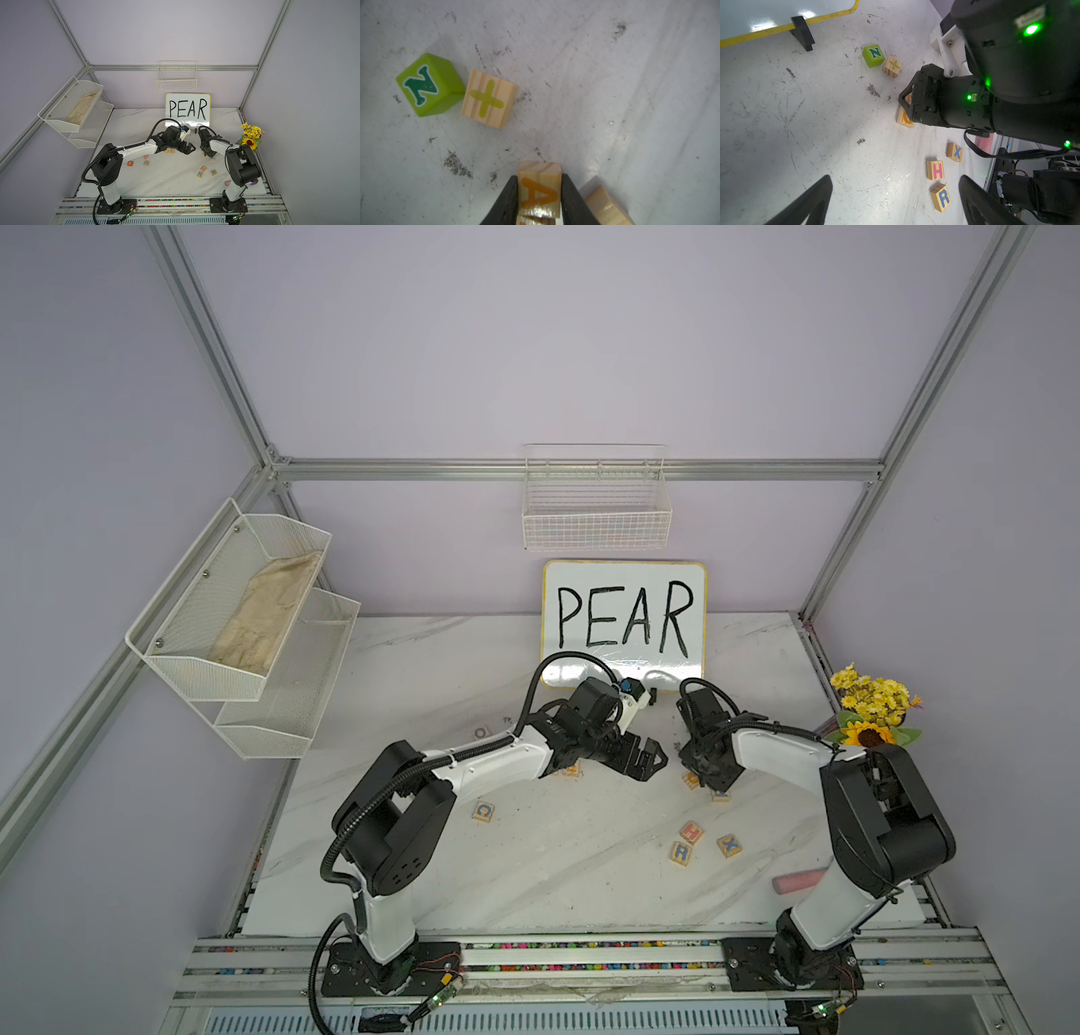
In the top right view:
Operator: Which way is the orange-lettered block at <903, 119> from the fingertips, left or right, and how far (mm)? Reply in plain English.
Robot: About 11 mm right.
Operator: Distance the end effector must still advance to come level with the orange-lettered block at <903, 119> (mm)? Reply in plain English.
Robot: About 133 mm, forward only.
